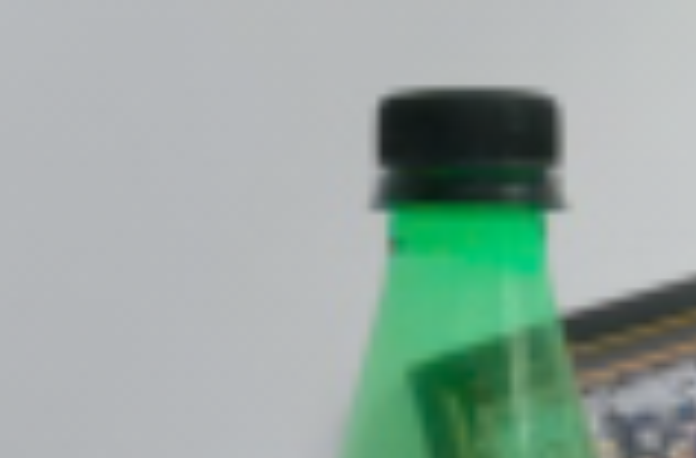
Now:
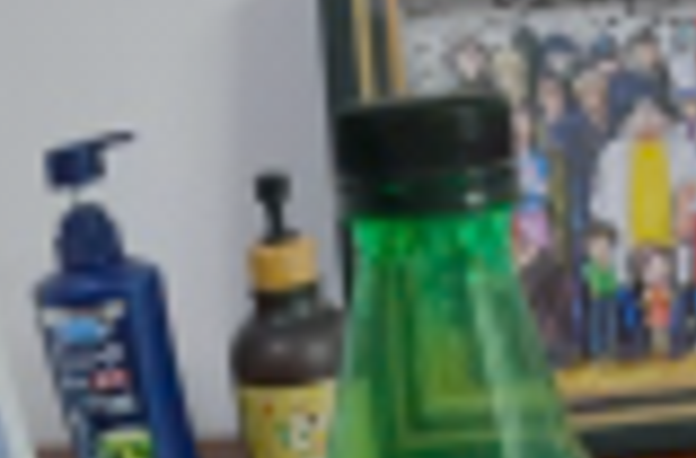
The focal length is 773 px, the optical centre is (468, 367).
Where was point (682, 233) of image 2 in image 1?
out of view
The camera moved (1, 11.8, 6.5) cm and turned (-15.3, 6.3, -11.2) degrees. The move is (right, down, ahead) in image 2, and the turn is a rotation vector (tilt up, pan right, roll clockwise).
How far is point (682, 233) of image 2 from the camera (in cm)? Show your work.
Same point in image 1: out of view, so can't triangulate
Depth by eye ≈ 48.1 cm
